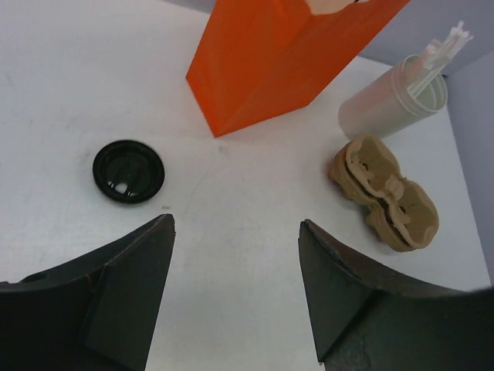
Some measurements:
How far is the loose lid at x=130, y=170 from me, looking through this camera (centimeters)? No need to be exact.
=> Looks like 41 centimeters.
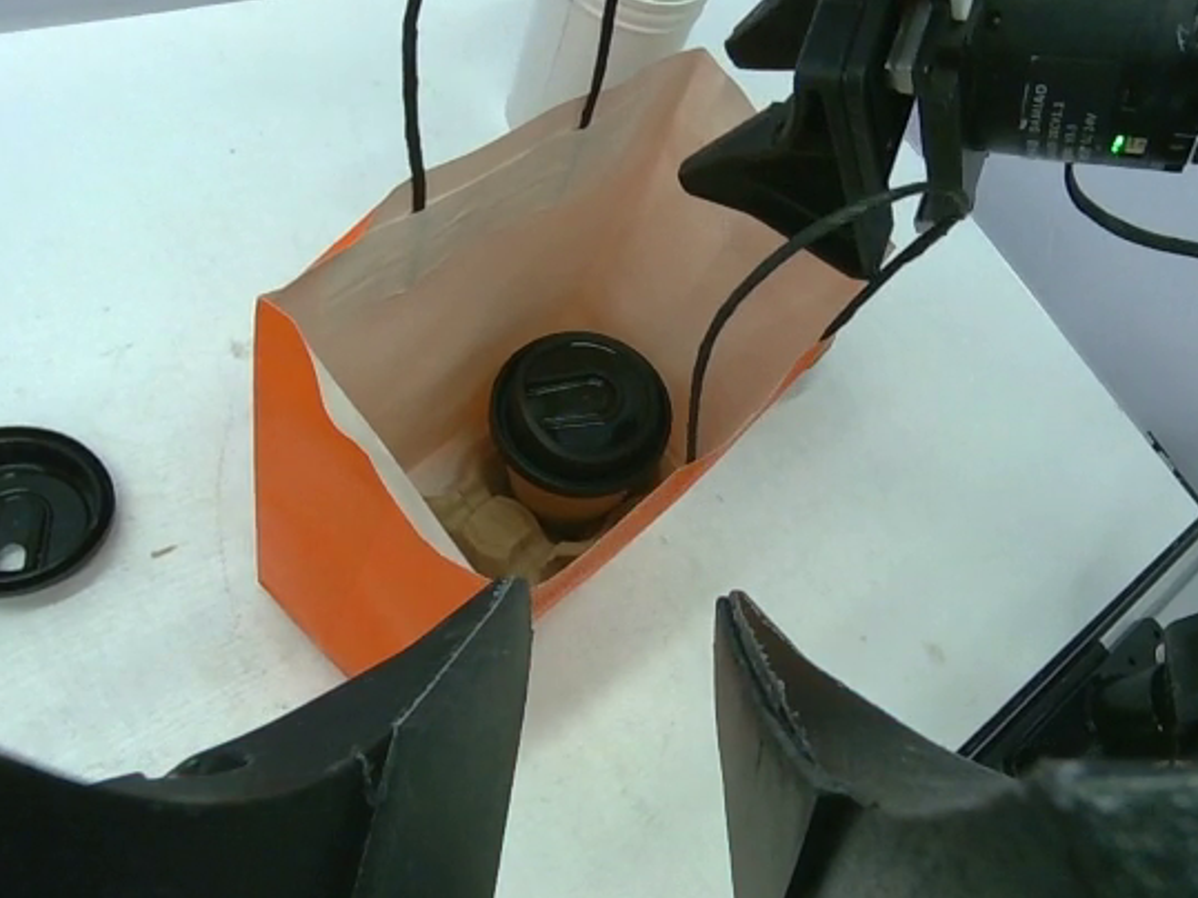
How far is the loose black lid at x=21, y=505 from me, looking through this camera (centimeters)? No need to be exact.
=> Looks like 43 centimeters.
